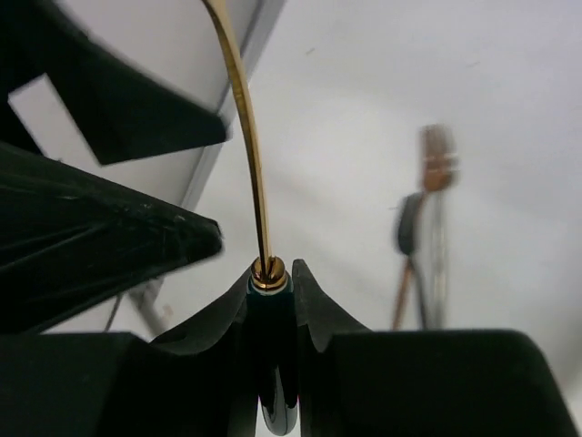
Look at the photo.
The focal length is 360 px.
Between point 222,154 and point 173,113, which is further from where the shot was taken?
point 222,154

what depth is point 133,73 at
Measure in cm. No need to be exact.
17

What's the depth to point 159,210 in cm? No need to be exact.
10

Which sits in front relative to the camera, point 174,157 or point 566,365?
point 566,365

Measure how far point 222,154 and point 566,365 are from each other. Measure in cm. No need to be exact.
48

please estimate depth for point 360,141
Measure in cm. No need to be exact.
40

